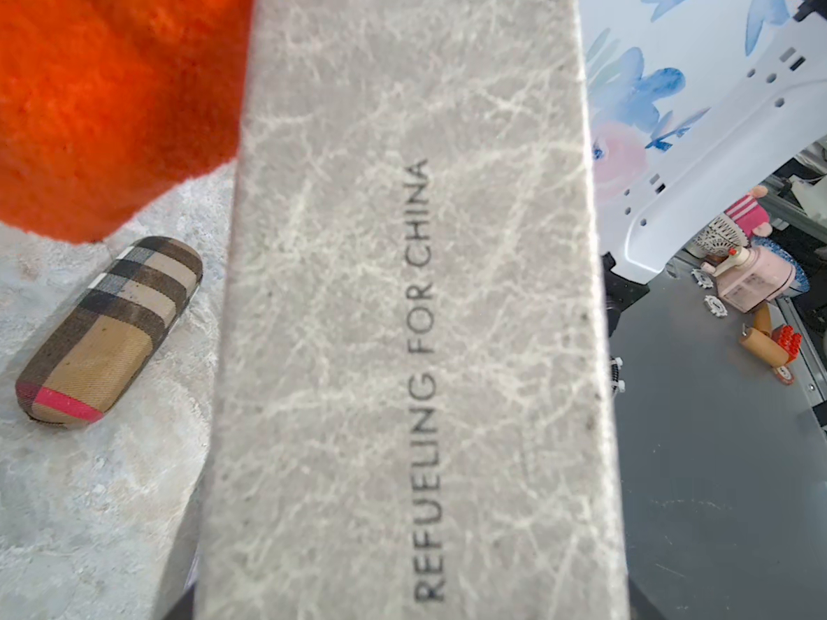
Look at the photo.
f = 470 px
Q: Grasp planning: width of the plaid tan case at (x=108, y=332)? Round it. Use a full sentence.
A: To grasp the plaid tan case at (x=108, y=332), the gripper must open about 6 cm.
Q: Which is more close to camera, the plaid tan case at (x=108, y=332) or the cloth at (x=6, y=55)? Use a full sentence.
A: Comparing the plaid tan case at (x=108, y=332) and the cloth at (x=6, y=55), the smaller distance from the camera belongs to the cloth.
